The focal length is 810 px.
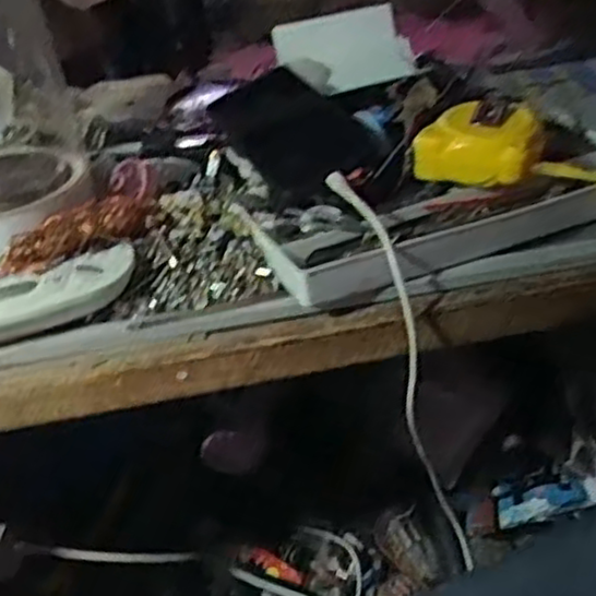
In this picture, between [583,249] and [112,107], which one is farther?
[112,107]

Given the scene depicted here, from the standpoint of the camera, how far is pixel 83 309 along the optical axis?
53.0cm

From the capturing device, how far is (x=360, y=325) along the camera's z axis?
1.703 feet

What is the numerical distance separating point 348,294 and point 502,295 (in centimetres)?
9.9

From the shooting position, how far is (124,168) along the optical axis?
613 millimetres

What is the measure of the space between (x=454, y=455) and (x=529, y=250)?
0.332 m

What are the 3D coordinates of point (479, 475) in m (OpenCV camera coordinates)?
(0.182, 0.178, 0.815)

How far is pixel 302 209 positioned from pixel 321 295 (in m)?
0.089

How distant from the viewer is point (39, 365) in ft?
1.686

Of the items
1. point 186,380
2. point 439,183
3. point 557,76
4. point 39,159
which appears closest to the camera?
point 186,380

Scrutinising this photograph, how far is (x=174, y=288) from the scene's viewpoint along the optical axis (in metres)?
0.552

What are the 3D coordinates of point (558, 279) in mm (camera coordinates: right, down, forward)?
(165, -11, 524)

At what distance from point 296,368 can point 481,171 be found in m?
0.185

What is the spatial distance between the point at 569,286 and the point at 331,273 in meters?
0.152

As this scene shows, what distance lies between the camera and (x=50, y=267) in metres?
0.546

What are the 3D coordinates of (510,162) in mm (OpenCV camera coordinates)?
(141, -90, 548)

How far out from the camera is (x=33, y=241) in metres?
0.545

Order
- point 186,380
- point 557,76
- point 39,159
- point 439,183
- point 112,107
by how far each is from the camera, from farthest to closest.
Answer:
point 557,76
point 112,107
point 39,159
point 439,183
point 186,380

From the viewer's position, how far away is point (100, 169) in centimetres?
64.4

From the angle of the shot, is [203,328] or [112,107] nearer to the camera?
[203,328]

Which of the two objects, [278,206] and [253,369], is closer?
[253,369]

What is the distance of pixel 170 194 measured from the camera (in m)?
0.625

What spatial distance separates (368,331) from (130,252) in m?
0.176
